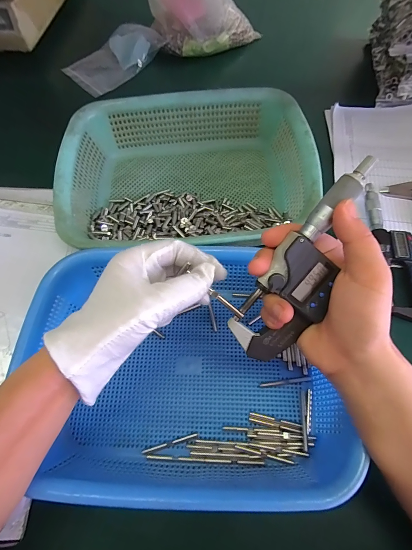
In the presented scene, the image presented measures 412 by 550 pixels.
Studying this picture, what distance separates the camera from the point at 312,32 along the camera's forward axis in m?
0.608

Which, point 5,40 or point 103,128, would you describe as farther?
point 5,40

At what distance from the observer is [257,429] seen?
27.5 cm

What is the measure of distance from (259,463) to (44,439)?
0.596 feet

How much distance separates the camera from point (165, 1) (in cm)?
50.3

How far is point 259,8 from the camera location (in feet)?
1.965

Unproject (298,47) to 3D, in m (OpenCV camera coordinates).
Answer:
(0.195, -0.476, 0.605)

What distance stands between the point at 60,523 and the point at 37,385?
18.0 cm

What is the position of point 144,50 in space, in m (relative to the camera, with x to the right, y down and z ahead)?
(-0.117, -0.426, 0.548)

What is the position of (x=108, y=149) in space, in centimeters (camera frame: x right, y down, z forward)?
(-14.2, -18.2, 41.9)

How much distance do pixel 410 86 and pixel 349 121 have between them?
9.3 centimetres

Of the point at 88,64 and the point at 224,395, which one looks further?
the point at 88,64

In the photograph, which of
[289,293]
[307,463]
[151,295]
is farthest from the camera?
[307,463]

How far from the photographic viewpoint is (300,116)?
35.2cm

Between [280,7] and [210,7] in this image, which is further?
[280,7]

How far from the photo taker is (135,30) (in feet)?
1.843

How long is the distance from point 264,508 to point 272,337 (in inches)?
4.51

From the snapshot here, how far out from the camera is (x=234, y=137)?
42.8cm

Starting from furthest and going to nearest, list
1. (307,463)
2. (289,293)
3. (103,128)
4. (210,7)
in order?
(210,7) → (103,128) → (307,463) → (289,293)

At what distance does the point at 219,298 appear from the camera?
217mm

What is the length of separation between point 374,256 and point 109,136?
1.249 feet

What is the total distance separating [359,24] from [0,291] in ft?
2.710

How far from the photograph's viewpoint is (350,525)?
0.285 m
